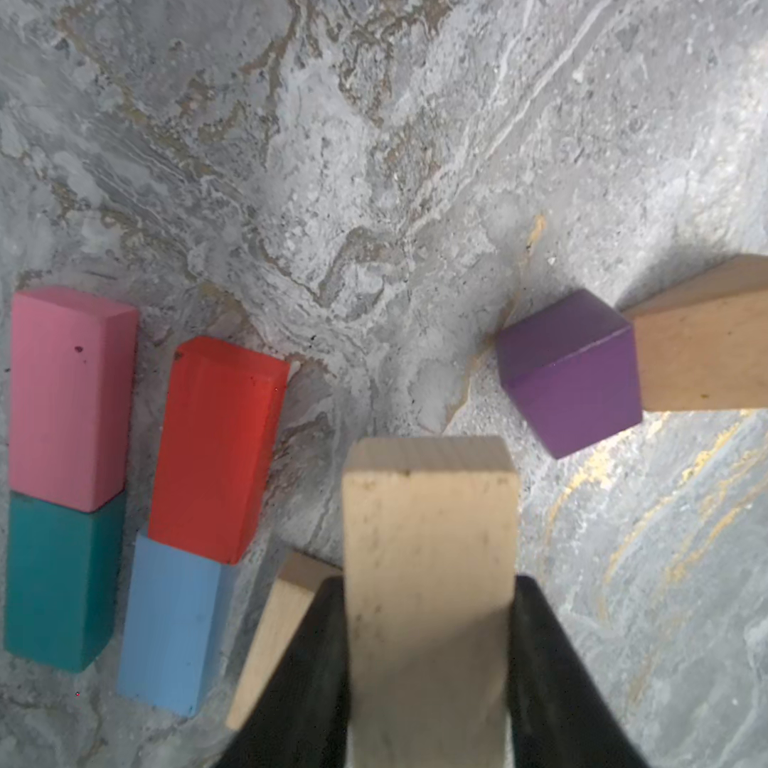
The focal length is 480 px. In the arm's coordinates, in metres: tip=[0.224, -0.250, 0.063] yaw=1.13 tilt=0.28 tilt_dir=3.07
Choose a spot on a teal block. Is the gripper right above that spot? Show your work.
Teal block: pixel (57, 581)
Going straight down, the gripper lands at: (434, 605)
Gap right in the image ~ -0.126 m
Gap up in the image ~ -0.034 m (measured parallel to the ground, though from here the point appears above the landing spot)
Image right, in the arm's axes = (cos(yaw), sin(yaw)) = (cos(1.13), sin(1.13)) = (0.427, 0.904)
Image up, in the arm's axes = (-sin(yaw), cos(yaw)) = (-0.904, 0.427)
Move = gap right * image right + gap up * image up = -0.126 * (0.427, 0.904) + (-0.034) * (-0.904, 0.427) = (-0.023, -0.128) m
Goal = tip + move = (0.224, -0.250) + (-0.023, -0.128) = (0.201, -0.378) m
Distance to move = sqrt((-0.023)**2 + (-0.128)**2) = 0.130 m
Lined up (within 0.02 m)? 0.130 >= 0.02, so no
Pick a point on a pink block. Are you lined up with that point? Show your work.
Pink block: pixel (67, 398)
Going straight down, the gripper lands at: (434, 605)
Gap right in the image ~ -0.111 m
Gap up in the image ~ 0.025 m
Image right, in the arm's axes = (cos(yaw), sin(yaw)) = (cos(1.13), sin(1.13)) = (0.427, 0.904)
Image up, in the arm's axes = (-sin(yaw), cos(yaw)) = (-0.904, 0.427)
Move = gap right * image right + gap up * image up = -0.111 * (0.427, 0.904) + 0.025 * (-0.904, 0.427) = (-0.070, -0.090) m
Goal = tip + move = (0.224, -0.250) + (-0.070, -0.090) = (0.154, -0.340) m
Distance to move = sqrt((-0.070)**2 + (-0.090)**2) = 0.114 m
Lined up (within 0.02 m)? 0.114 >= 0.02, so no
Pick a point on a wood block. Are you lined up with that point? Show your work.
Wood block: pixel (430, 515)
Going straight down, the gripper lands at: (434, 605)
Gap right in the image ~ 0.000 m
Gap up in the image ~ 0.025 m
Image right, in the arm's axes = (cos(yaw), sin(yaw)) = (cos(1.13), sin(1.13)) = (0.427, 0.904)
Image up, in the arm's axes = (-sin(yaw), cos(yaw)) = (-0.904, 0.427)
Move = gap right * image right + gap up * image up = 0.000 * (0.427, 0.904) + 0.025 * (-0.904, 0.427) = (-0.023, 0.011) m
Goal = tip + move = (0.224, -0.250) + (-0.023, 0.011) = (0.201, -0.239) m
Distance to move = sqrt((-0.023)**2 + 0.011**2) = 0.025 m
Lined up (within 0.02 m)? 0.025 >= 0.02, so no
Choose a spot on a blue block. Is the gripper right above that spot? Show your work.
Blue block: pixel (171, 626)
Going straight down, the gripper lands at: (434, 605)
Gap right in the image ~ -0.090 m
Gap up in the image ~ -0.048 m
Image right, in the arm's axes = (cos(yaw), sin(yaw)) = (cos(1.13), sin(1.13)) = (0.427, 0.904)
Image up, in the arm's axes = (-sin(yaw), cos(yaw)) = (-0.904, 0.427)
Move = gap right * image right + gap up * image up = -0.090 * (0.427, 0.904) + (-0.048) * (-0.904, 0.427) = (0.005, -0.102) m
Goal = tip + move = (0.224, -0.250) + (0.005, -0.102) = (0.229, -0.352) m
Distance to move = sqrt(0.005**2 + (-0.102)**2) = 0.102 m
Lined up (within 0.02 m)? 0.102 >= 0.02, so no
